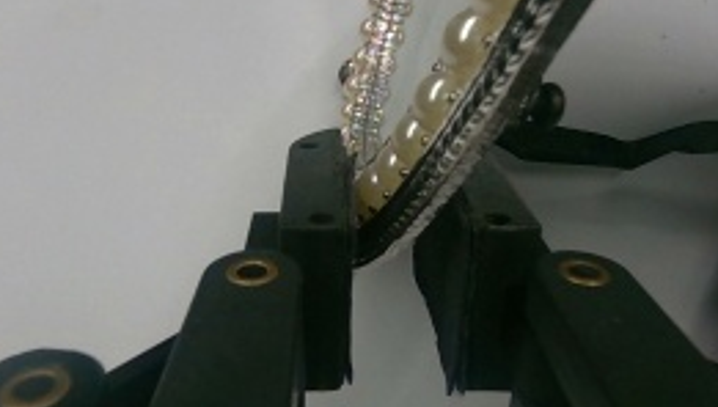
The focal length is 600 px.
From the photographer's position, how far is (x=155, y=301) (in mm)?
156

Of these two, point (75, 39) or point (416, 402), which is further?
point (75, 39)

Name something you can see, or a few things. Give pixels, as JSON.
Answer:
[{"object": "mirror", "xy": [477, 31]}]

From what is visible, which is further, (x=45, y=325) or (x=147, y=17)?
(x=147, y=17)

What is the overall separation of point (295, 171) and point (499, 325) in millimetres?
39

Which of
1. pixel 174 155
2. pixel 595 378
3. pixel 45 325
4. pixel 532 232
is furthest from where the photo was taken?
pixel 174 155

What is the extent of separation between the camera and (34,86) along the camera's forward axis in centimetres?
21.1

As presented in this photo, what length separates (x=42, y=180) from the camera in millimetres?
185

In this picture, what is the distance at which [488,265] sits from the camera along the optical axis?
83 mm

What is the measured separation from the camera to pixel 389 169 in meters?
0.090

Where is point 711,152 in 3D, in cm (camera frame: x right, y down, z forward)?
(9.3, -1.3, 15.9)

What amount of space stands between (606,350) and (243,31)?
0.181 metres

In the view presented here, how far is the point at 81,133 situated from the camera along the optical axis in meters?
0.194

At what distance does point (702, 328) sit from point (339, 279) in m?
0.095

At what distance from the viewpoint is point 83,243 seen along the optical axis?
0.169 meters

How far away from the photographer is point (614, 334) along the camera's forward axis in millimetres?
66

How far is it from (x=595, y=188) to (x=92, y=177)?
147 mm

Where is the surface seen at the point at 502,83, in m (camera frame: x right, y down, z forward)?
(0.017, -0.014, 0.071)
